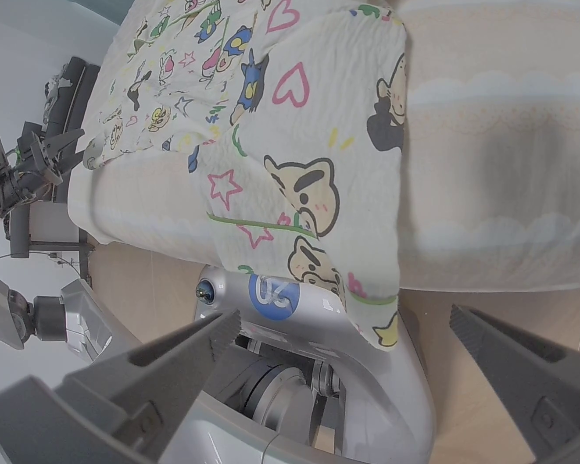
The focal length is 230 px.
Need to know if the spot at (270, 333) is further from the camera than the spot at (496, 152). (yes/no)
yes

What's the range from the camera to the spot at (256, 6)?
approx. 0.159 m

Work out which of the spot at (178, 284) and the spot at (218, 173) is closer to the camera.
the spot at (218, 173)

depth of the spot at (186, 288)
approx. 0.922 m

Depth reading at the spot at (545, 153)?
approx. 0.061 m

